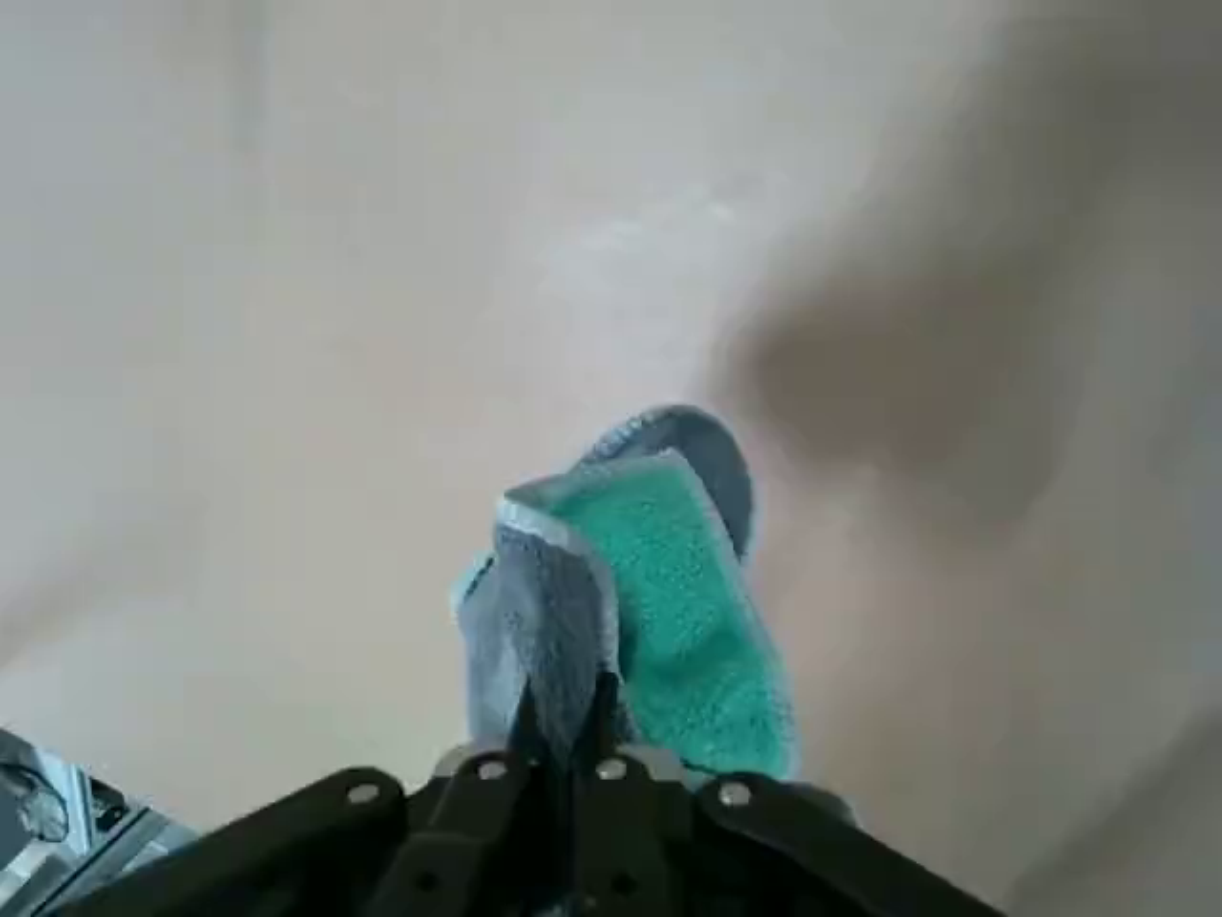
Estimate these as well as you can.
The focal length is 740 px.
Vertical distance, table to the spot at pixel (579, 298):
0.000 meters
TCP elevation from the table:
0.218 meters
